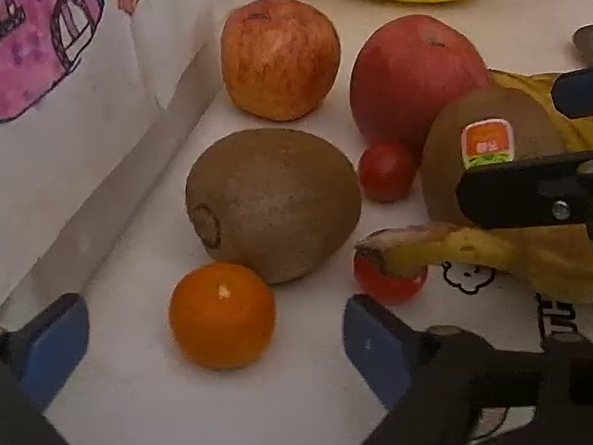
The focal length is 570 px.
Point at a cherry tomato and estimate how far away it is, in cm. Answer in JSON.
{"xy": [386, 166], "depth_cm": 22.1}
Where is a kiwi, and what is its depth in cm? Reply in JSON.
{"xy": [272, 197], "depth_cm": 18.0}
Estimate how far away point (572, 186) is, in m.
0.117
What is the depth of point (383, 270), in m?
0.159
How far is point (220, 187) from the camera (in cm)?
18.4
